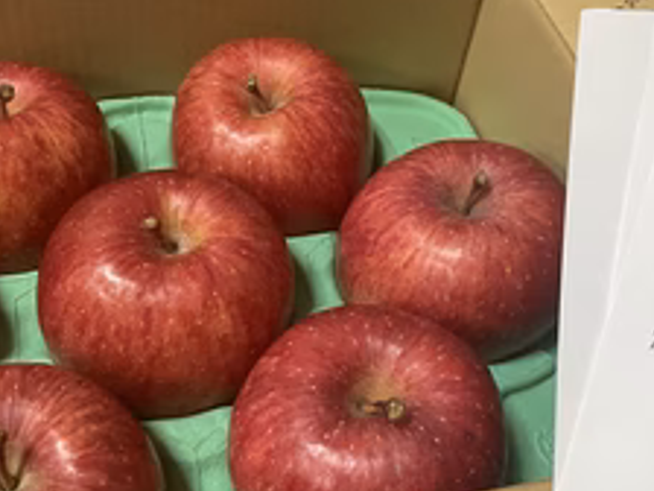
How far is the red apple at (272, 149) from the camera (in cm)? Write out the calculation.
Edge pixels: (171, 136), (374, 137)
Real size ≈ 8.7 cm
Apparent size = √((374 − 171)² + (137 − 136)²) = 203 px
Focal length ≈ 880 px
Depth = focal length × real size ÷ apparent size = 880 × 8.7 ÷ 203 = 37.7 cm
